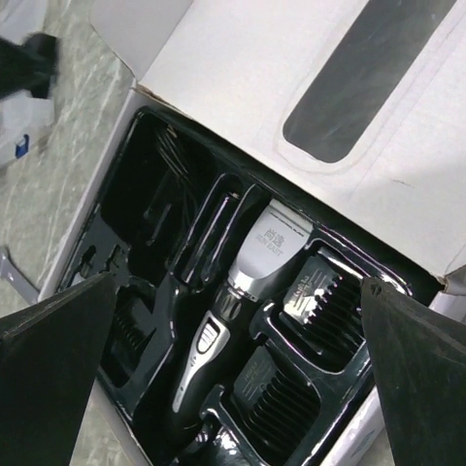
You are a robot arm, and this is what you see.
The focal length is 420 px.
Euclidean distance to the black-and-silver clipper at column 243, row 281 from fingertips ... 10cm
